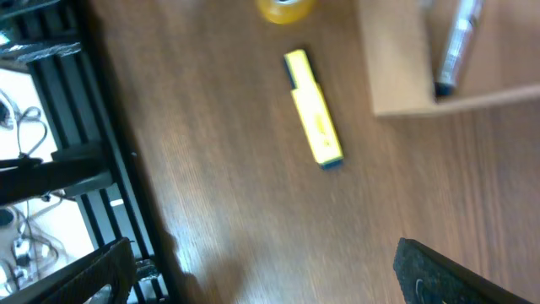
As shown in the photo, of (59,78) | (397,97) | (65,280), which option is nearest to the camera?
(65,280)

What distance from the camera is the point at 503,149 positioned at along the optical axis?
0.913 ft

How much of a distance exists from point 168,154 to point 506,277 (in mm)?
384

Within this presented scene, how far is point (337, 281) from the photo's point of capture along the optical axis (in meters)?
0.295

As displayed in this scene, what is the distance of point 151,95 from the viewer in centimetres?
27.8

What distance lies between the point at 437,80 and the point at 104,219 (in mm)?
361

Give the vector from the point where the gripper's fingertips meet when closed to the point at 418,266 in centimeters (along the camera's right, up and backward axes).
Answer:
(4.6, 0.0, 1.3)

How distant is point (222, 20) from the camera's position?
0.886 feet

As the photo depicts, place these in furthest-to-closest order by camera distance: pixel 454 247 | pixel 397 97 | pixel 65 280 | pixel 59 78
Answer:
pixel 454 247 → pixel 59 78 → pixel 397 97 → pixel 65 280

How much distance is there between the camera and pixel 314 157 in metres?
0.282

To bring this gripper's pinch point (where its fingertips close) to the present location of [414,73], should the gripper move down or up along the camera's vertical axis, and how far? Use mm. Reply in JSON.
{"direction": "up", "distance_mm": 91}

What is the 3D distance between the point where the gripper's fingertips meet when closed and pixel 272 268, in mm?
220

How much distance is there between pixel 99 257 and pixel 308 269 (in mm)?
256

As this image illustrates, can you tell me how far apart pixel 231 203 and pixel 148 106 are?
0.131 meters

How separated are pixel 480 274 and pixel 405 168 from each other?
0.472ft

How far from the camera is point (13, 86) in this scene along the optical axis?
0.278 metres

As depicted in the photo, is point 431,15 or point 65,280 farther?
point 431,15

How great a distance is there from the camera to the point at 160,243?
0.293m

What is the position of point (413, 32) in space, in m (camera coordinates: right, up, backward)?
(0.102, 0.083, -0.190)

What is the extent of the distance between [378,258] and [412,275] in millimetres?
232

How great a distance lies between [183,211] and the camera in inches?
11.41

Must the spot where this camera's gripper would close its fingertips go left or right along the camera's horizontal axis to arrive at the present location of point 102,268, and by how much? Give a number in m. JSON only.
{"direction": "left", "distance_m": 0.046}

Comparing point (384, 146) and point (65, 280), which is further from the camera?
point (384, 146)

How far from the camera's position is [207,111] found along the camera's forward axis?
0.279m

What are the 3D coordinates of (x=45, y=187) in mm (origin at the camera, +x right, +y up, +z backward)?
(-169, -27, -206)

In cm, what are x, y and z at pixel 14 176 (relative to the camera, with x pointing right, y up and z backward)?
(-16.9, -1.7, -18.2)
